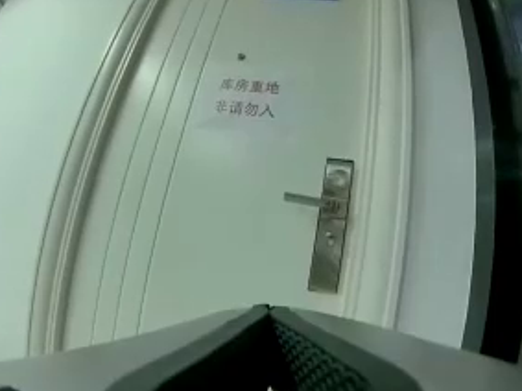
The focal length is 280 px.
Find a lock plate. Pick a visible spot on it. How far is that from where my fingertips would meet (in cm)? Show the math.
Where the fingertips would meet: pixel (254, 308), depth ≈ 10.7 cm
Lock plate: pixel (331, 222), depth ≈ 68.7 cm
Ahead = object depth - fingertip depth = 68.7 - 10.7 = 58.0 cm
Right of the fingertips ≈ 15.6 cm
Down from the fingertips ≈ 6.1 cm
Distance = sqrt(ahead^2 + right^2 + down^2) = sqrt(58.0^2 + 15.6^2 + 6.1^2) = 60.4 cm
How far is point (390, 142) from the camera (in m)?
0.69
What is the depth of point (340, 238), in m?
0.67
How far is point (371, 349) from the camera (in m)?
0.07
